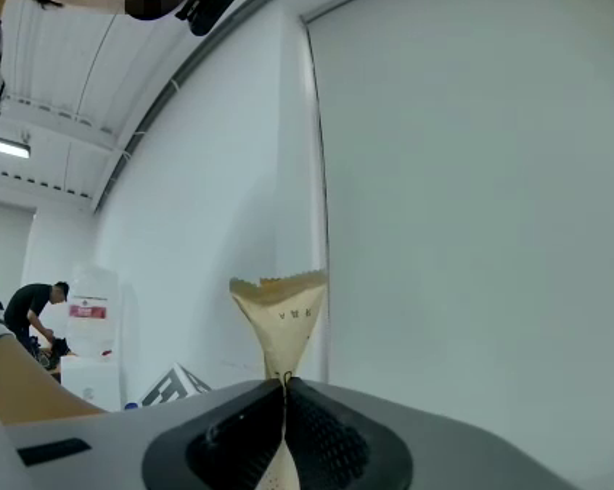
1. Figure out whether the point at (247, 152) or the point at (449, 290) is nearer the camera.
1) the point at (247, 152) 2) the point at (449, 290)
2)
2. Depth to the point at (129, 393), please.
1) 124.0 cm 2) 66.9 cm
2)
3. Is the point at (190, 251) or the point at (87, 232) the nearer one?
1) the point at (190, 251) 2) the point at (87, 232)
1)
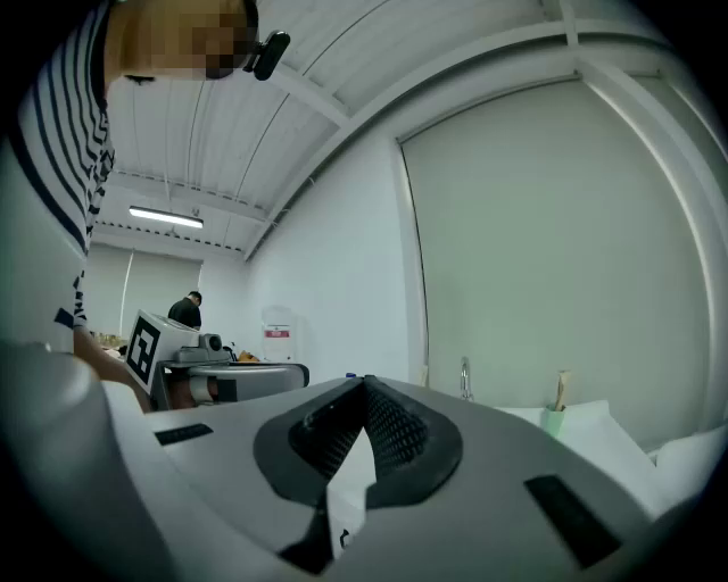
4. Figure out whether the point at (308, 280) or the point at (360, 250) is nearer the camera.
1) the point at (360, 250) 2) the point at (308, 280)
1)
5. Depth to the point at (391, 296), please.
1) 137.6 cm 2) 79.0 cm 3) 239.7 cm
2)
6. Is the point at (228, 272) or the point at (304, 139) the nearer one?
1) the point at (304, 139) 2) the point at (228, 272)
1)
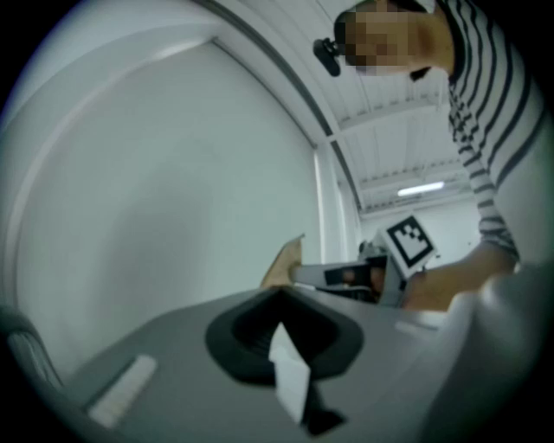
7. Figure out whether the point at (306, 134) or the point at (368, 170) is nearer the camera.
1) the point at (368, 170) 2) the point at (306, 134)
2)
8. Depth to the point at (177, 170), please.
1) 30.9 cm 2) 43.6 cm
1)
9. Is the point at (355, 195) or the point at (185, 125) the nearer one?
1) the point at (185, 125) 2) the point at (355, 195)
1)
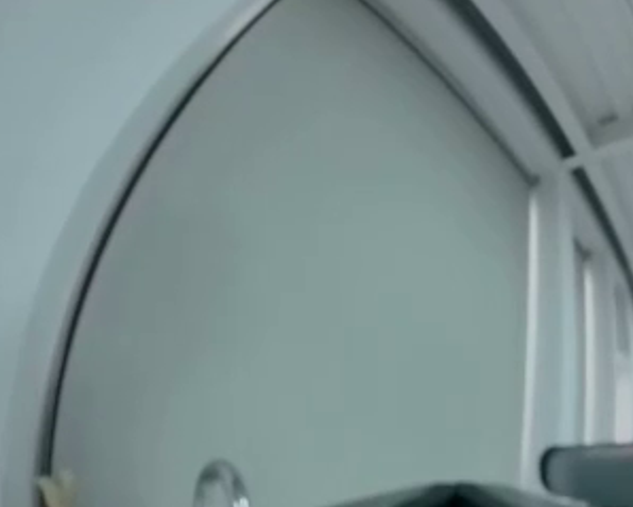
10. Figure out whether the point at (411, 54) or the point at (495, 380) is nearer the camera.
1) the point at (495, 380) 2) the point at (411, 54)
1)
11. Depth to the point at (215, 374), please.
1) 111.1 cm 2) 16.7 cm 3) 59.0 cm 4) 31.3 cm
3)
12. Is the point at (561, 141) or the point at (200, 94) the nearer one?
1) the point at (561, 141) 2) the point at (200, 94)
2)
